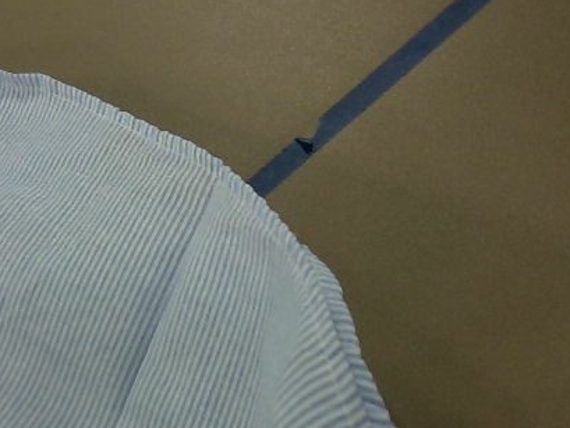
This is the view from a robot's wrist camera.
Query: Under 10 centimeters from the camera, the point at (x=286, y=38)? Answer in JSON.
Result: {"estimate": false}
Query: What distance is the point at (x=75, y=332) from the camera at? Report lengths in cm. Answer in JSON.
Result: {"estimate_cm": 21.5}
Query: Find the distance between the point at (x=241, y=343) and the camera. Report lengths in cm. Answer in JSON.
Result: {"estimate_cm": 20.4}
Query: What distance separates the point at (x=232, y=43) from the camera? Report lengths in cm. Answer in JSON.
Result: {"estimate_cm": 27.0}
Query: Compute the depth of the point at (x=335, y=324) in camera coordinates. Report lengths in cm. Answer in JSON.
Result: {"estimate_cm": 16.9}
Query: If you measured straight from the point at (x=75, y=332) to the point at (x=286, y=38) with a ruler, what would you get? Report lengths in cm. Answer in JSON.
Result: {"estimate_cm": 14.1}
